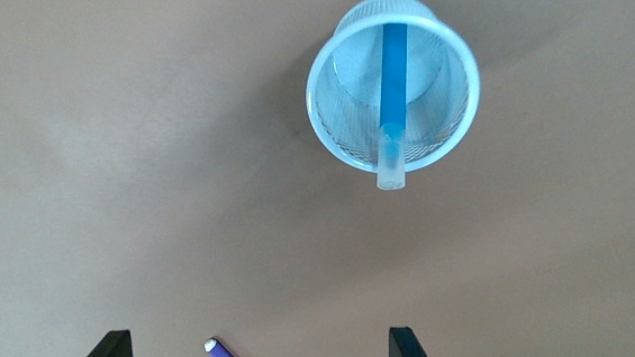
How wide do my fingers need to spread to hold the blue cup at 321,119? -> 9.0 centimetres.
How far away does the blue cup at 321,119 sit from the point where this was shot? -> 25.6 centimetres.
